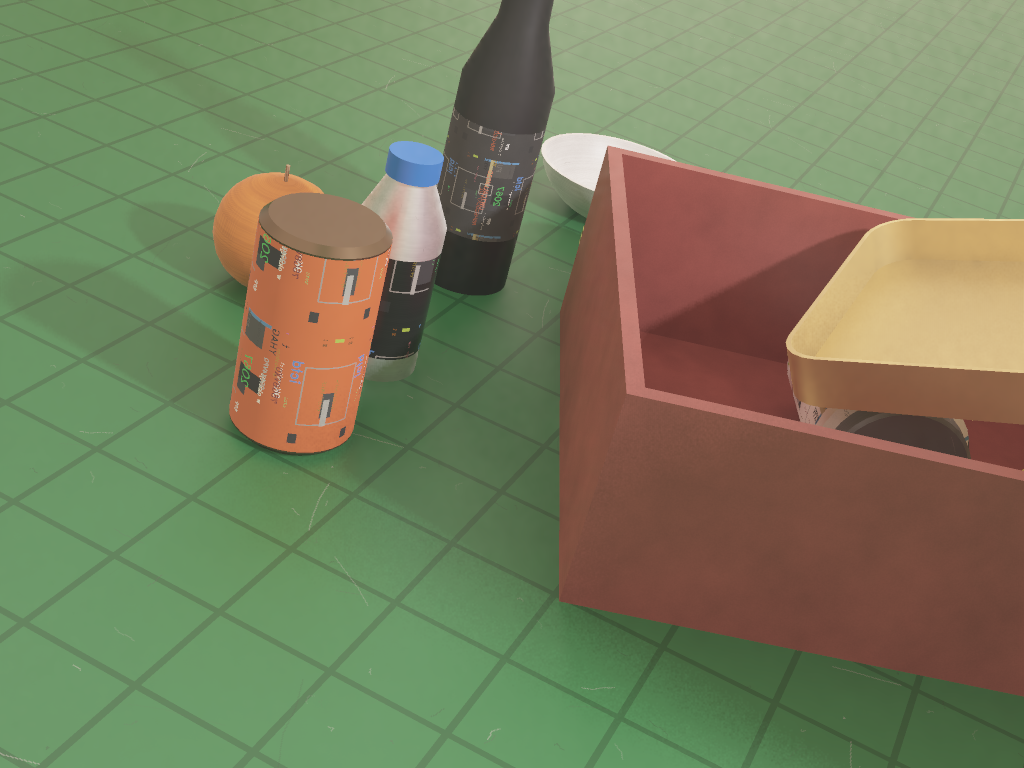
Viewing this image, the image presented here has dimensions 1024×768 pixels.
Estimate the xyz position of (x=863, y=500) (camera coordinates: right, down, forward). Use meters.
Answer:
(0.160, 0.053, 0.631)

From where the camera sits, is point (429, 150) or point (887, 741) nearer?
point (887, 741)

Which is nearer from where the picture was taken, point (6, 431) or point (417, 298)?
point (6, 431)

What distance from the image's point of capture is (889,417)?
73.5 centimetres

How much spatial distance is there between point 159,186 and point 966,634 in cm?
59.2

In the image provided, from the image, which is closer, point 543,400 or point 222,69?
point 543,400

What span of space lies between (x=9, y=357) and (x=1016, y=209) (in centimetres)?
96.6

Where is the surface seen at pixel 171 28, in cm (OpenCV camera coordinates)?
(-29.6, -30.9, 120.8)

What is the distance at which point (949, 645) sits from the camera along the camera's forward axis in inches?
26.48

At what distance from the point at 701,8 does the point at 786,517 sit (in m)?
1.186

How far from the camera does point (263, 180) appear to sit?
0.825 m

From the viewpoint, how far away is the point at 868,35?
1.779 metres

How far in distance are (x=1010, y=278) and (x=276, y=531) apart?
45.0 cm

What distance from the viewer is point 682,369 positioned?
2.915 ft

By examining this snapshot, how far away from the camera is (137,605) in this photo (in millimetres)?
598

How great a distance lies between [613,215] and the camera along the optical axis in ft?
2.531

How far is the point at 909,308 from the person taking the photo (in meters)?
0.808
